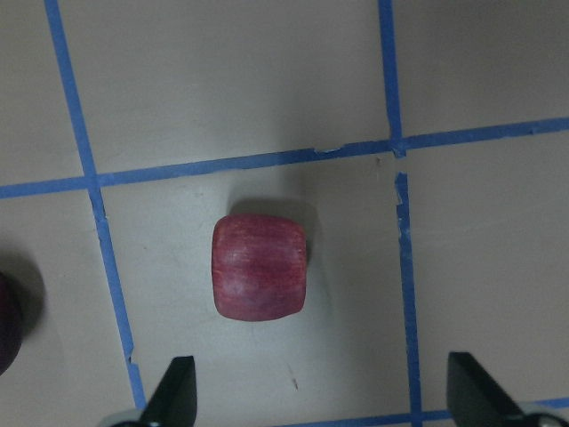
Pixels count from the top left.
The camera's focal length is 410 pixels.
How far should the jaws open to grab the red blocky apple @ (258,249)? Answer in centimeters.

6.3 centimeters

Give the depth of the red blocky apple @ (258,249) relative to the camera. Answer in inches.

10.7 inches

